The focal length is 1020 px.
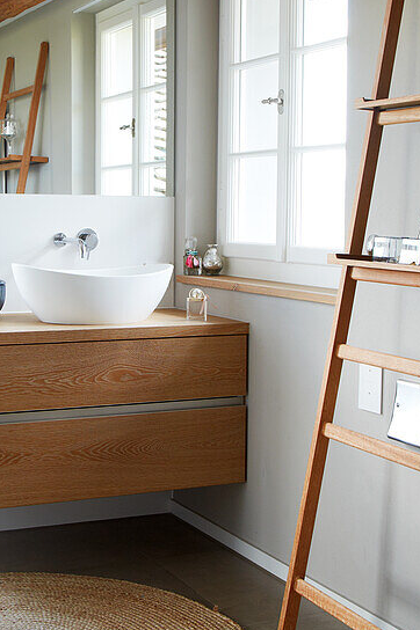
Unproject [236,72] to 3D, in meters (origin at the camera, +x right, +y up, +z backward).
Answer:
(0.10, 0.89, -3.70)

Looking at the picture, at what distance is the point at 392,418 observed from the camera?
2777mm

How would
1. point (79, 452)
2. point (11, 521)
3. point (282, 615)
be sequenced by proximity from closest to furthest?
point (282, 615)
point (79, 452)
point (11, 521)

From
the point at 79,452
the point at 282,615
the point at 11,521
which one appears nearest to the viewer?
the point at 282,615

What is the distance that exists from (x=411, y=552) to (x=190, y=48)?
199cm

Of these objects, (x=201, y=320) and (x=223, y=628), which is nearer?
(x=223, y=628)

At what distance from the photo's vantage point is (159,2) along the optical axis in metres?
3.81

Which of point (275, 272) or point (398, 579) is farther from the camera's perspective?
point (275, 272)

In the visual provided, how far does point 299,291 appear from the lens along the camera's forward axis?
3205 mm

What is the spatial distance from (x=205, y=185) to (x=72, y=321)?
0.92 m

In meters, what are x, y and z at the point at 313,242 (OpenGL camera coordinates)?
(0.33, 0.24, -3.31)

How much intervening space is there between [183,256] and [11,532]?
1.20 metres

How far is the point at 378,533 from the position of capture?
289cm

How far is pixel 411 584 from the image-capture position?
2775 mm

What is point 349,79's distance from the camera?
292 cm

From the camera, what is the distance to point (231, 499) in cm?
363

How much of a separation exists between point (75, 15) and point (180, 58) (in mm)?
425

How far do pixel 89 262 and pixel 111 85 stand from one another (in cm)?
68

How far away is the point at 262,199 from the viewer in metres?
3.59

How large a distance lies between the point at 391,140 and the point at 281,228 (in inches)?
28.4

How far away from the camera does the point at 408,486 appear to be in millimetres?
2775

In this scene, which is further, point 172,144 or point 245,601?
point 172,144

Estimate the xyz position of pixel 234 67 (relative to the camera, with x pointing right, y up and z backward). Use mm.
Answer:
(92, 907, -3694)
